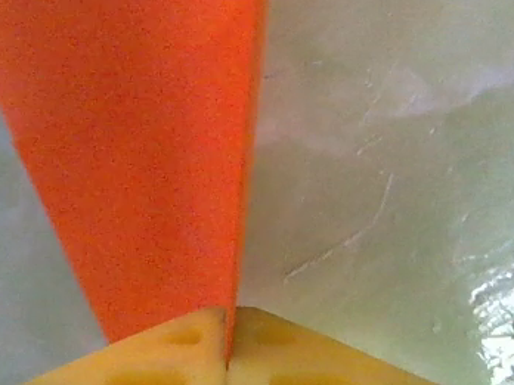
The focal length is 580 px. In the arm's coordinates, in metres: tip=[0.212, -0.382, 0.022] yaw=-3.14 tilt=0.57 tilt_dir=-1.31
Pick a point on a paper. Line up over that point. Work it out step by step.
Paper: at (104, 34)
Where the gripper would land: (233, 295)
Gap right in the image ~ -0.023 m
Gap up in the image ~ 0.045 m
Image right, in the arm's axes = (cos(yaw), sin(yaw)) = (cos(-3.14), sin(-3.14)) = (-1.000, -0.002)
Image up, in the arm's axes = (-sin(yaw), cos(yaw)) = (0.002, -1.000)
Move = gap right * image right + gap up * image up = -0.023 * (-1.000, -0.002) + 0.045 * (0.002, -1.000) = (0.023, -0.045) m
Goal = tip + move = (0.212, -0.382) + (0.023, -0.045) = (0.235, -0.427) m
Distance to move = sqrt(0.023**2 + (-0.045)**2) = 0.051 m
Lined up before the move (within 0.02 m)? 0.051 >= 0.02, so no
